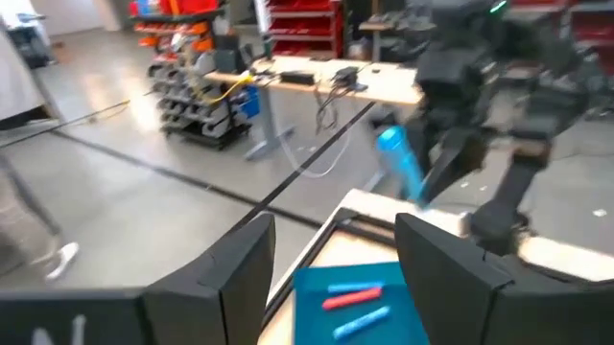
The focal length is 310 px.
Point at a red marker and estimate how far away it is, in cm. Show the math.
Pixel: (371, 293)
Opposite edges: (323, 305), (381, 291)
Span in pixels = √((381 - 323)² + (305 - 291)²) = 60 px
Physical span ≈ 12.7 cm
Distance from the camera = focal length × physical span / span in pixels = 310 × 12.7 / 60 = 65.6 cm
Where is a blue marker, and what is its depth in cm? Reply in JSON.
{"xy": [346, 330], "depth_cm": 59.7}
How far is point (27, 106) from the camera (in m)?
3.814
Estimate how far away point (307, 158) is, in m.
2.953
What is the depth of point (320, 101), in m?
2.137
